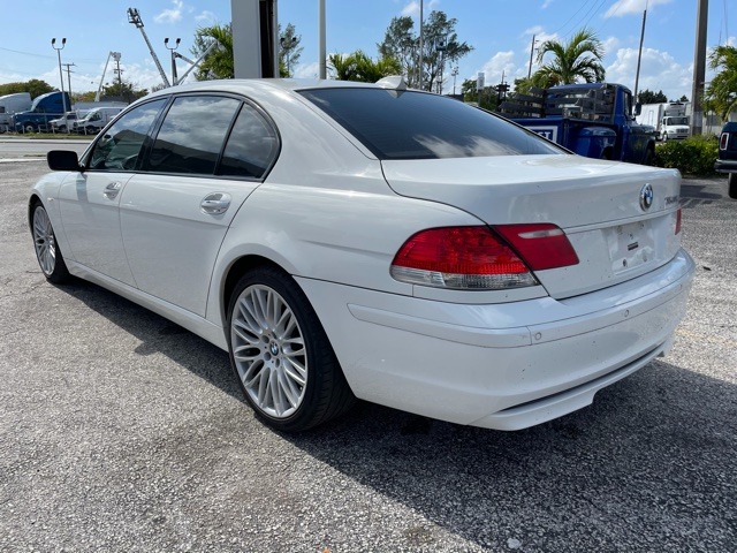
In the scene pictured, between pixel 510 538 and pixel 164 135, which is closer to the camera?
pixel 510 538

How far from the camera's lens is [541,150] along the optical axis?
3.18 meters

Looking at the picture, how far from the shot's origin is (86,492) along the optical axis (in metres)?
2.37

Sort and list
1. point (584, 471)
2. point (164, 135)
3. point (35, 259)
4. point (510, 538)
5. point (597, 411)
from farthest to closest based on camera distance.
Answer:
point (35, 259), point (164, 135), point (597, 411), point (584, 471), point (510, 538)

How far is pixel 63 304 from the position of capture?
187 inches

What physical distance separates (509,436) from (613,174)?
120 centimetres

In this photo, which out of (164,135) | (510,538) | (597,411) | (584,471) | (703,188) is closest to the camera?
(510,538)

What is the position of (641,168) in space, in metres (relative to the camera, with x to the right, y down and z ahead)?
(1.18, -0.47, 2.70)

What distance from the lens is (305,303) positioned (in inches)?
98.9

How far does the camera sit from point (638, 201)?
98.7 inches

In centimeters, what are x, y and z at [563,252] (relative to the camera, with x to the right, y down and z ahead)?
(69, -8, 221)

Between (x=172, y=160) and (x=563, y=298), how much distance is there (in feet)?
7.45

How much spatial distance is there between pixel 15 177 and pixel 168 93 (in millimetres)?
12155

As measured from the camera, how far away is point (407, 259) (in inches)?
84.7

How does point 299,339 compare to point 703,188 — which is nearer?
point 299,339

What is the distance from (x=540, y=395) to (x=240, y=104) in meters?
2.00

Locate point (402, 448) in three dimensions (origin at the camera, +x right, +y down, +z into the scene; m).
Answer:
(0.14, 0.73, 2.66)

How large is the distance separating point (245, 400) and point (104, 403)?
2.39 ft

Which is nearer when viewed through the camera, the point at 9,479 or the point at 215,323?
the point at 9,479

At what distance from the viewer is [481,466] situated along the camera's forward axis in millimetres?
2527

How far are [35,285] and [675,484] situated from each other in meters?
5.01

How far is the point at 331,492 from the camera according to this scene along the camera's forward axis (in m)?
2.36

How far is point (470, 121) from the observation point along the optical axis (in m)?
3.25
